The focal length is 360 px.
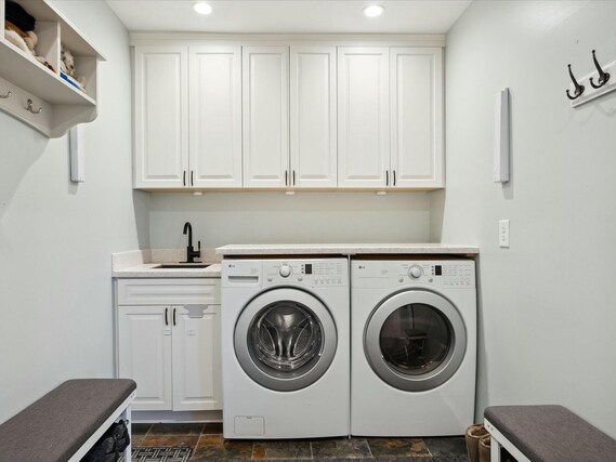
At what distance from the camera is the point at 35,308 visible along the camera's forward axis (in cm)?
138

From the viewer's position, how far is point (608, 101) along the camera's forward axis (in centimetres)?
117

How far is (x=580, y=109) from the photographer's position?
128 cm

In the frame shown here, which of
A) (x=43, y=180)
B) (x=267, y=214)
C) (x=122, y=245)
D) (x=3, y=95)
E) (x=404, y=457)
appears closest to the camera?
(x=3, y=95)

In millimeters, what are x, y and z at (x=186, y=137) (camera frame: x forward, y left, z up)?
(2373, 808, 619)

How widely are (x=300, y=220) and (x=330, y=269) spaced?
87 centimetres

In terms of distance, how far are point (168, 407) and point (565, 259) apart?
209 cm

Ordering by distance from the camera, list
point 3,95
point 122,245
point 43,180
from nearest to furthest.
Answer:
point 3,95 < point 43,180 < point 122,245

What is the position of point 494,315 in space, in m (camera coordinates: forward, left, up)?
(1.86, -0.93, -0.43)

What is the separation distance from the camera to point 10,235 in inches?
49.5

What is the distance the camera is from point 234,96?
2386 mm

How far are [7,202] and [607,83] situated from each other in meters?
2.03

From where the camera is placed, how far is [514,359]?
1.69m

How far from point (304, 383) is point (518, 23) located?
1992 mm

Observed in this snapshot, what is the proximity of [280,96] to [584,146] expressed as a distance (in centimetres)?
171

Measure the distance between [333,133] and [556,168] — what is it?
1.36m

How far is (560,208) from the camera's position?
4.53 ft

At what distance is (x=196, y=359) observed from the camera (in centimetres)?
206

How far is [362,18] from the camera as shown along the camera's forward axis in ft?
7.40

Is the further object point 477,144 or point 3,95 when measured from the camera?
point 477,144

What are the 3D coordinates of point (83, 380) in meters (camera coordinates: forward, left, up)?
(1.49, 0.95, -0.63)

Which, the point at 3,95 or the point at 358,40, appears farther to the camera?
the point at 358,40

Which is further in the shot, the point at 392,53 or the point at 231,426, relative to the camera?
the point at 392,53
